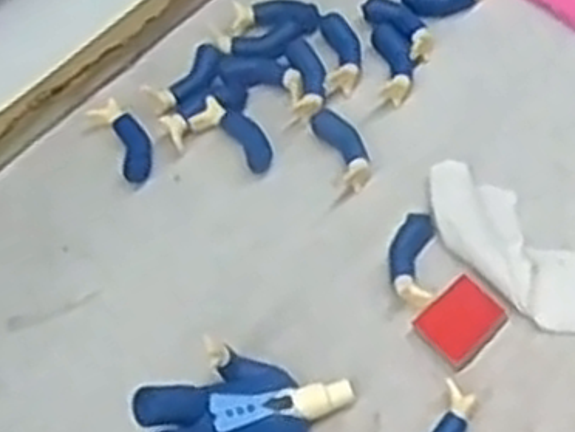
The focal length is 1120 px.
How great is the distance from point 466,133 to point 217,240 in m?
0.084

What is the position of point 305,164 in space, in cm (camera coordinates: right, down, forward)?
(0.6, -1.6, 35.0)

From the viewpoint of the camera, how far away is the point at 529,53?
0.359 metres

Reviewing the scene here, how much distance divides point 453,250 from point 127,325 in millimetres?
98

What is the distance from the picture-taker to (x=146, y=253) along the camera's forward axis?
0.343m

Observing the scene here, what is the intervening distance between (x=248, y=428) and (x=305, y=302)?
48mm

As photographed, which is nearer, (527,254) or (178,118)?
(527,254)

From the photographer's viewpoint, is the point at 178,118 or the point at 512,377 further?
the point at 178,118

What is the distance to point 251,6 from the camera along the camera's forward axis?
0.375 metres

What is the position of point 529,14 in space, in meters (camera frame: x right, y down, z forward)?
(0.080, -0.067, 0.366)

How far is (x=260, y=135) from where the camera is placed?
13.91 inches

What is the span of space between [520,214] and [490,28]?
71 mm

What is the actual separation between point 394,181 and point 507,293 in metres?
0.051

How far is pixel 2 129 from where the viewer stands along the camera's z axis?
1.157 feet

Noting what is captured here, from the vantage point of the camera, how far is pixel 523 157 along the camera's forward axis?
0.341 meters

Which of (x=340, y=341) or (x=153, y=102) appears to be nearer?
(x=340, y=341)

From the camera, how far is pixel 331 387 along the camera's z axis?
30.4 centimetres

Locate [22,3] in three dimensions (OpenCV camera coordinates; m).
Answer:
(-0.087, -0.070, 0.376)

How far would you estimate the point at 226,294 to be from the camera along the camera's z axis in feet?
1.096

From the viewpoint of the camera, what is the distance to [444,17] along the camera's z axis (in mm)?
368

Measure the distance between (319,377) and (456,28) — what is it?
0.127m
